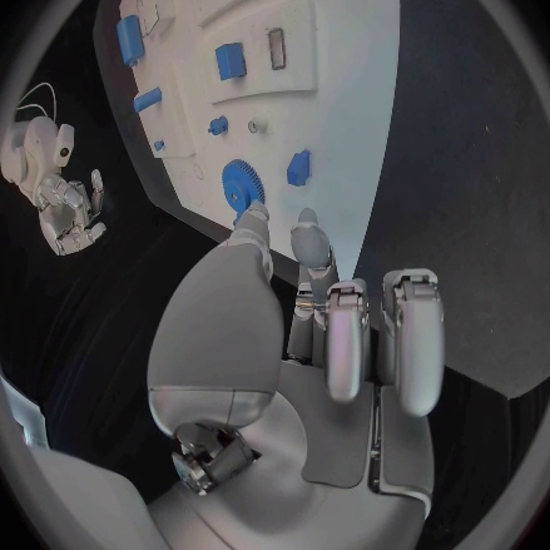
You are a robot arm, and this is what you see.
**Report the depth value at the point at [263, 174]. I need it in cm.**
17.5cm.

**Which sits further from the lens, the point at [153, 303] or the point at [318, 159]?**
The point at [153, 303].

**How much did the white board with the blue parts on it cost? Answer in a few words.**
Can't tell from the photo.

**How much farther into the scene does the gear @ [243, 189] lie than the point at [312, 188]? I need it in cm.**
3.0cm.

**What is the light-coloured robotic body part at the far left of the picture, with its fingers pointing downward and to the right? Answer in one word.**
Hand

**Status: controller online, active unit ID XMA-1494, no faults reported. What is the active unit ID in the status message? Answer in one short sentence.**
The active unit ID is XMA-1494.

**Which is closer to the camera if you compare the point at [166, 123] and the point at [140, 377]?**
The point at [166, 123].

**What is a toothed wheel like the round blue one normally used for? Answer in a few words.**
Transmitting rotation between parts

